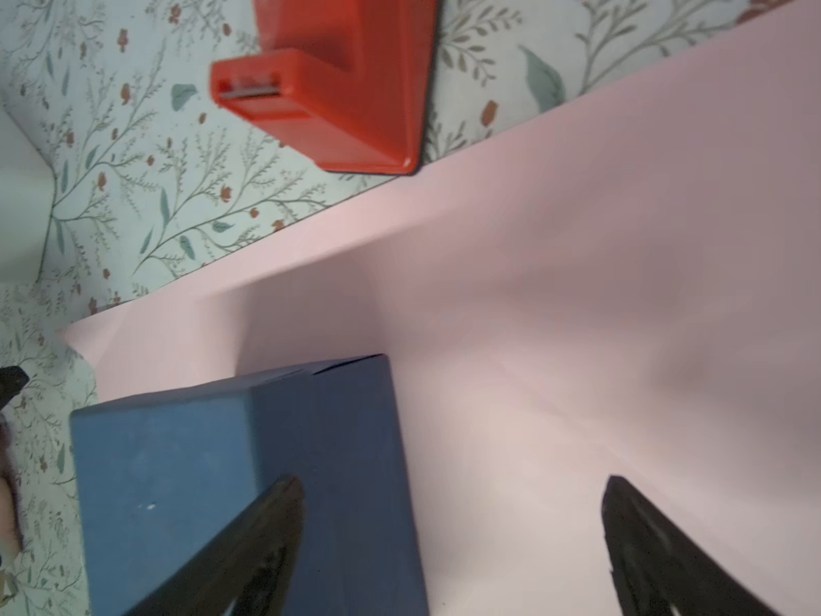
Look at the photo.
In this picture, the red tape dispenser is left of the gripper or right? left
teleop check: sideways distance from claw to the pale pink wrapping paper sheet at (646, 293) (centimeters)? Leave out the unit. Positive means right. 7.1
What vertical offset, in the gripper frame, lies between the red tape dispenser and the gripper's approach axis (centimeters)? Leave out the unit. Count up as positive. 9.5
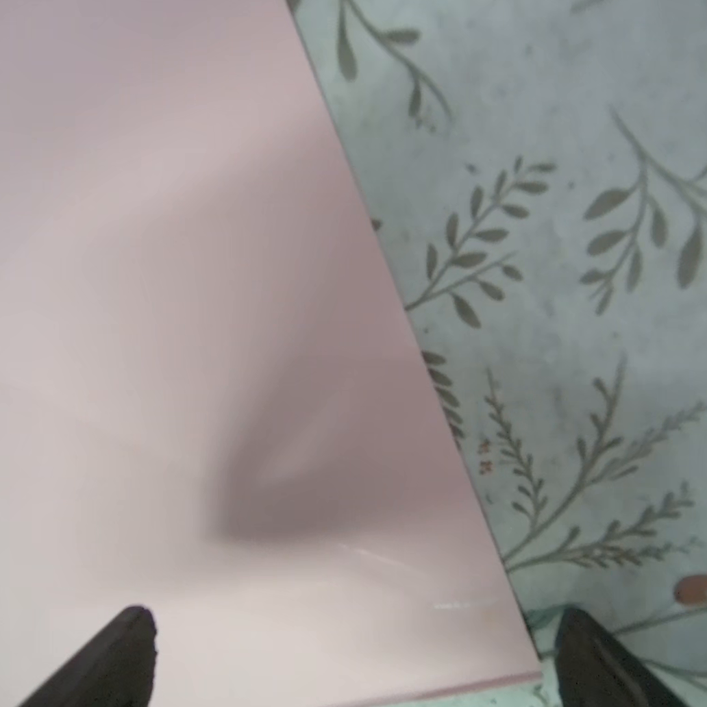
In this picture, the paper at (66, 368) is left of the gripper or right? left
What vertical offset, in the gripper frame, lies between the paper and the gripper's approach axis (centimeters)? Leave out the unit. Use signs: + is up. 3.8
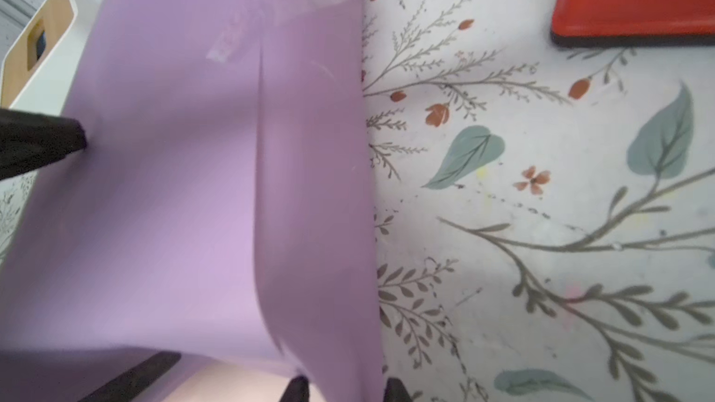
In this picture, the lilac paper at (195, 239) is left of the gripper or right? left
What vertical offset, in the gripper frame, lies between the lilac paper at (195, 239) and the gripper's approach axis (centimeters)? Leave out the unit. Positive means up. 5.1
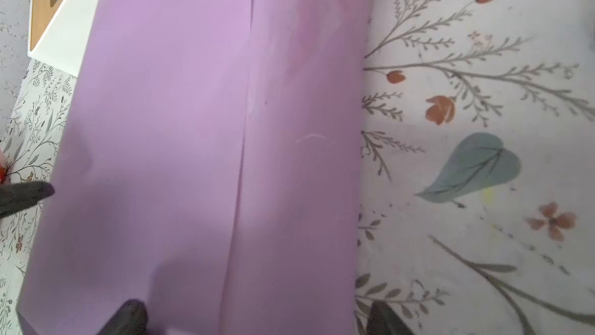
In this picture, the lilac paper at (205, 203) is left of the gripper or right? left
What vertical offset, in the gripper frame, lies between the lilac paper and the gripper's approach axis (centimeters)? Leave out the unit. Count up as positive. 3.0
